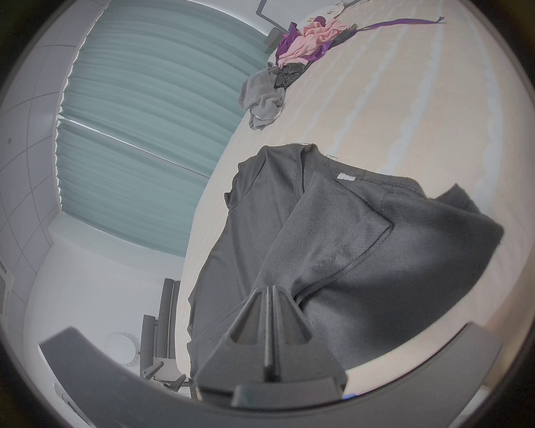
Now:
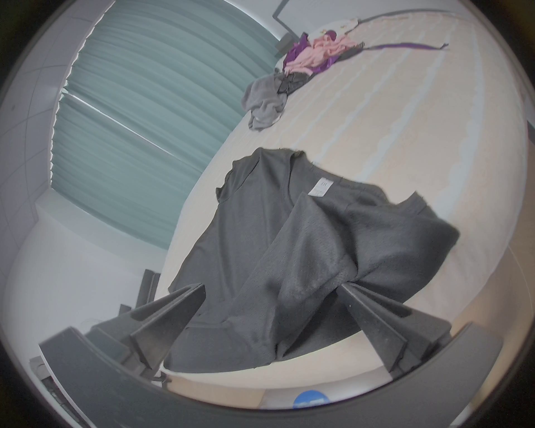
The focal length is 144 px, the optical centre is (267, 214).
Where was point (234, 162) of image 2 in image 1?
[239, 164]
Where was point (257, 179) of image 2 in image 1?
[266, 180]
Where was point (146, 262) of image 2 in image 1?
[165, 271]
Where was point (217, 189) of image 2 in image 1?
[226, 194]
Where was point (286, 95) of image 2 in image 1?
[284, 89]
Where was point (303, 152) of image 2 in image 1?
[313, 145]
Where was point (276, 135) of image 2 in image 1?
[280, 131]
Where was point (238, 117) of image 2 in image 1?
[237, 118]
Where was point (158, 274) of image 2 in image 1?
[178, 282]
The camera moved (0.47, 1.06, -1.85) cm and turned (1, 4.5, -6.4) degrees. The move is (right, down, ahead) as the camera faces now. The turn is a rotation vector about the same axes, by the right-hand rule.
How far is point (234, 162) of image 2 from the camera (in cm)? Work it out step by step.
Same point in image 1: (239, 164)
Lens distortion: small
With the camera's turn undone = (239, 164) rotated by (-1, -4.5, 6.4) degrees = (233, 163)
Disparity in x = 233 − 234 = -1 px, too small to triangulate
Depth ≈ 42.7 cm
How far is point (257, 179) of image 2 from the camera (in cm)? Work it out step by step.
Same point in image 1: (266, 180)
Lens distortion: small
With the camera's turn undone = (266, 180) rotated by (-1, -4.5, 6.4) degrees = (258, 182)
Disparity in y = 182 − 179 = 3 px, too small to triangulate
Depth ≈ 27.2 cm
